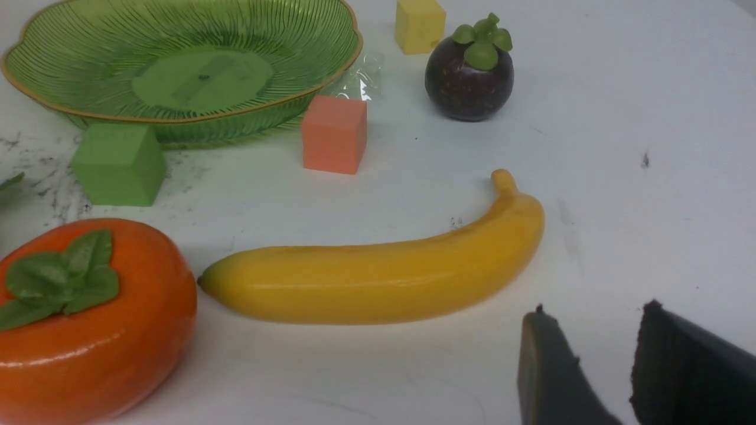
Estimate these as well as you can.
Looking at the image, the persimmon near column 98, row 291 is positioned relative to the mangosteen near column 468, row 69 in this vertical direction: down.
from the camera's view, the mangosteen near column 468, row 69 is, relative to the persimmon near column 98, row 291, on the right.
Going from the mangosteen near column 468, row 69 to the banana near column 408, row 281 in camera left/right, up/down and forward/back terms: 46 millimetres left, 134 millimetres down and 117 millimetres back.
